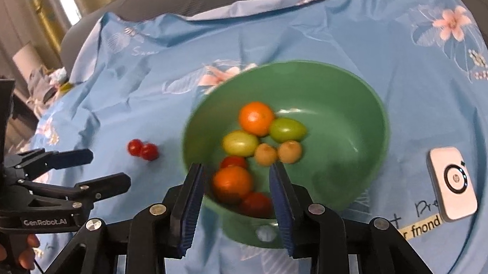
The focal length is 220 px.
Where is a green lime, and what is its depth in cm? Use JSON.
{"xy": [285, 129], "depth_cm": 25.7}
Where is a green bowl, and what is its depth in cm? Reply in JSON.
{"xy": [344, 118], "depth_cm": 24.7}
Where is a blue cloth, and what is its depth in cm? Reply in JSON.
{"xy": [384, 30], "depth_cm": 43.5}
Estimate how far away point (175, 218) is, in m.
0.07
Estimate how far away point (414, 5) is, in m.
0.40
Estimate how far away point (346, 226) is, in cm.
7.0
